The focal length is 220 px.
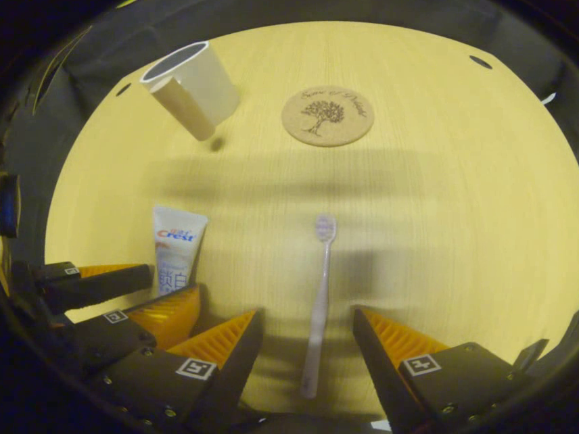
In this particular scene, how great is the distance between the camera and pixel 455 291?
0.435ft

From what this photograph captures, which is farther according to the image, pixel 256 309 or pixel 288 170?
pixel 288 170

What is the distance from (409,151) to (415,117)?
56 mm

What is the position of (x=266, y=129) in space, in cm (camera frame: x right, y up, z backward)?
(-2.5, 10.2, -20.7)

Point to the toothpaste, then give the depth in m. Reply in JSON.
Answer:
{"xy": [176, 246], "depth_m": 0.177}

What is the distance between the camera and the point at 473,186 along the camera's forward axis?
0.15 metres

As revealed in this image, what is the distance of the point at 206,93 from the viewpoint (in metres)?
0.17

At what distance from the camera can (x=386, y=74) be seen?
0.676 ft

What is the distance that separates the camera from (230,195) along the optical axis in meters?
0.19

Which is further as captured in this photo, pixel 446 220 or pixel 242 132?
pixel 242 132

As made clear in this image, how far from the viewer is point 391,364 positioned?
2.71 inches

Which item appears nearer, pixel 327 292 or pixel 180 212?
pixel 327 292

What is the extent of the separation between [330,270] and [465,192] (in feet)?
0.49

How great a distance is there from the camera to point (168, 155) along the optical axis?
0.23m

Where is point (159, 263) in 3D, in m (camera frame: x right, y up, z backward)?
(-0.123, -0.049, -0.173)

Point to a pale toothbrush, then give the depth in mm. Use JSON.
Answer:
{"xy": [320, 293], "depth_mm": 154}

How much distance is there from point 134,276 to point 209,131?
0.17 metres

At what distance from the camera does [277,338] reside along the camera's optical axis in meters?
0.15

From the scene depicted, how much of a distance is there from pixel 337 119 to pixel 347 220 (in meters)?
0.11
